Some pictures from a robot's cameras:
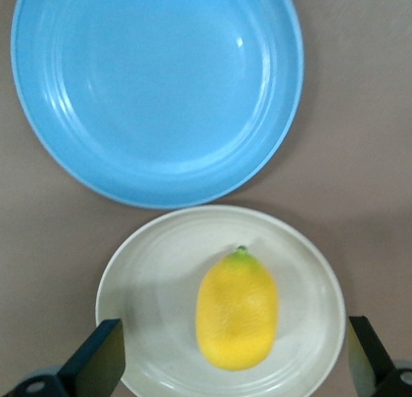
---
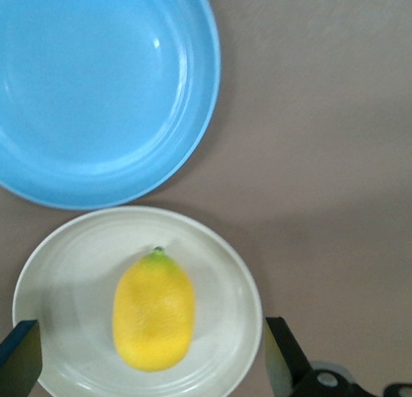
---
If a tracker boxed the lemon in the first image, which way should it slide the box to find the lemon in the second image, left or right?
left
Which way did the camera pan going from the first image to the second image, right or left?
right
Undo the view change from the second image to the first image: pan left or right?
right
